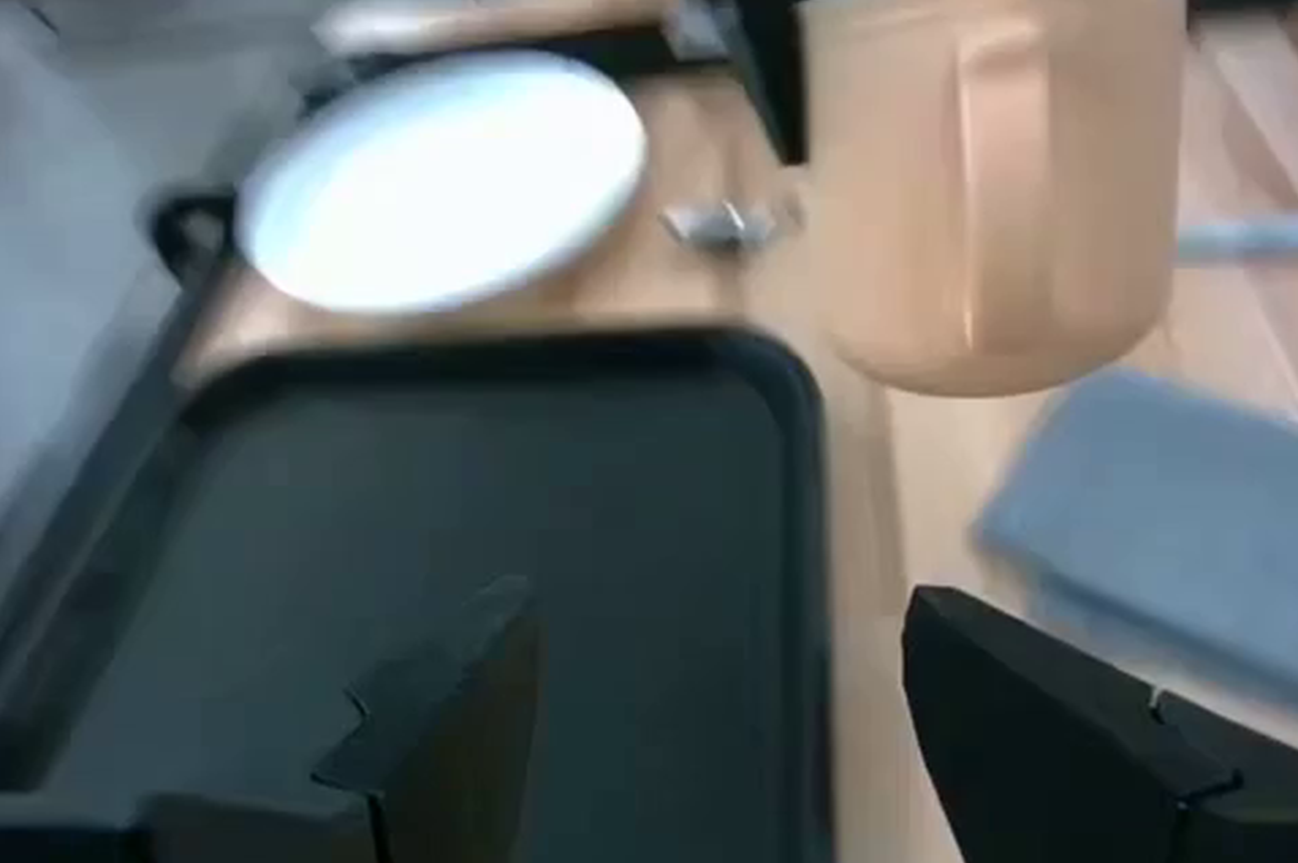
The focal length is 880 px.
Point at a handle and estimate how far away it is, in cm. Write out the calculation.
Pixel: (1000, 50)
Edge pixels: (1001, 23), (1009, 348)
Size in pixels = sqrt((1009 - 1001)^2 + (348 - 23)^2) = 325 px
True size ≈ 6.0 cm
Depth = focal length * true size / size in pixels = 880 * 6.0 / 325 = 16.2 cm
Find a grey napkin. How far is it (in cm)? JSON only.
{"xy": [1253, 535], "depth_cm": 33.5}
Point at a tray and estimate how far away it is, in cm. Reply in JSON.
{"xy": [590, 465], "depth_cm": 40.9}
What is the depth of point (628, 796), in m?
0.317
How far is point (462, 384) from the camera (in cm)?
45.4
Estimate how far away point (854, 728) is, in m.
0.320
